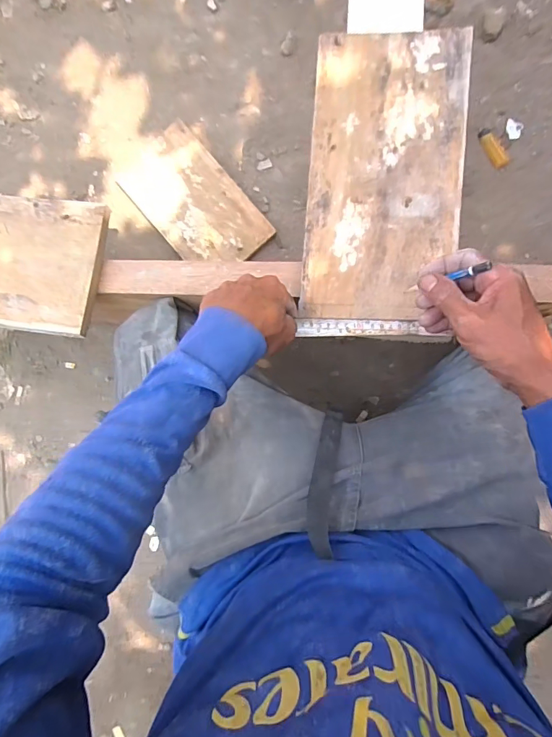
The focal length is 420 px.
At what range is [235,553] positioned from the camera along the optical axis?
47.6cm

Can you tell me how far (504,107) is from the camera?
30.08 inches

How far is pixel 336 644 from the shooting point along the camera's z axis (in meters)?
0.296

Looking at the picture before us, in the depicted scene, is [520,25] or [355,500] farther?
[520,25]

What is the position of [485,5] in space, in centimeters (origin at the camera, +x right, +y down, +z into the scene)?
(37.6, -65.0, 75.9)

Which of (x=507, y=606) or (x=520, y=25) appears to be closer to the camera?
(x=507, y=606)

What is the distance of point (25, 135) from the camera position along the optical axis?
33.65 inches

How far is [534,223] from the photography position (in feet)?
2.482

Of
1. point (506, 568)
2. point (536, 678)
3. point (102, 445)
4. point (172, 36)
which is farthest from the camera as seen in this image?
point (172, 36)

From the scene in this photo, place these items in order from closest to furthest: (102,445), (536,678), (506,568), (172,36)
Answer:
(102,445) → (506,568) → (536,678) → (172,36)

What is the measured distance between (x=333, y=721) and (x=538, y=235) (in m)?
0.807

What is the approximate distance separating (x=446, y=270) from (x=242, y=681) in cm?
37.3

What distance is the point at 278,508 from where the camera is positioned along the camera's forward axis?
0.498 m

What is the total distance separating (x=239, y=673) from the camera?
298 millimetres

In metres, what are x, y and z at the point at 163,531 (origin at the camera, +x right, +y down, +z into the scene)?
(-0.136, 0.196, 0.510)

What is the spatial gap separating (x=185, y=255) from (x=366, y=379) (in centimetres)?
41.6

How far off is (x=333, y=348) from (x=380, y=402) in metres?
0.134

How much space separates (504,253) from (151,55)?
779mm

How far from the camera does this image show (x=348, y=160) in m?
0.492

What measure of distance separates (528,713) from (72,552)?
0.333 metres

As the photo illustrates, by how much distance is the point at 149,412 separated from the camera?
1.088 feet

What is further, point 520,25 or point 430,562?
point 520,25

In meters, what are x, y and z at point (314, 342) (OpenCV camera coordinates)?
(0.071, -0.047, 0.778)
